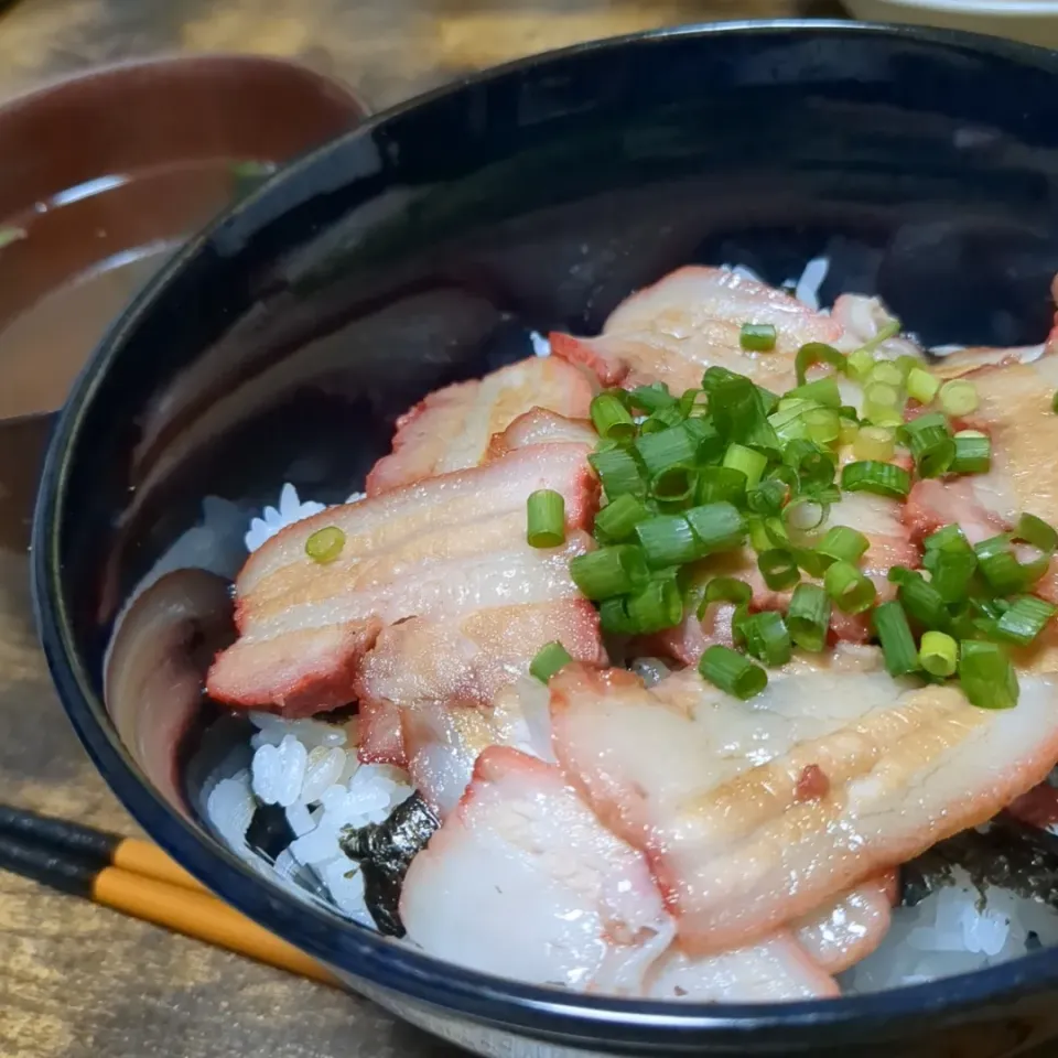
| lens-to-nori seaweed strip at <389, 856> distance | 0.204 meters |
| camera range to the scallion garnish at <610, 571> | 0.203 meters |
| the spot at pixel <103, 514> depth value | 0.210 meters |
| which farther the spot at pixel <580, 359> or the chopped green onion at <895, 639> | the spot at pixel <580, 359> |
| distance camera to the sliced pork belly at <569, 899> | 0.181 meters |
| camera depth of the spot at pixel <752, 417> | 0.215 meters |
